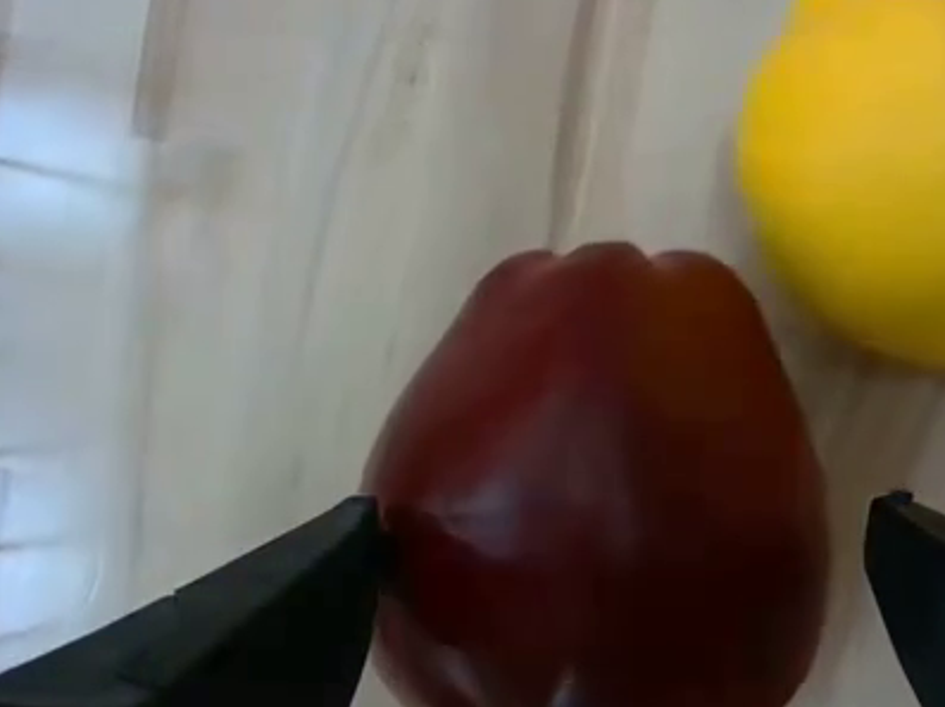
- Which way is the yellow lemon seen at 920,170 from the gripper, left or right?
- Right
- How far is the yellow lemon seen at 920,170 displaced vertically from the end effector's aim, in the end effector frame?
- Up: 4.8 cm
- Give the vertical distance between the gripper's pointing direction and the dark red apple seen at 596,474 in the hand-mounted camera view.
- Up: 1.2 cm
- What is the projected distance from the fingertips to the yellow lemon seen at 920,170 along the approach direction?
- Roughly 2.0 cm
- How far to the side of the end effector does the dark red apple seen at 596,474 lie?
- Left: 0.5 cm
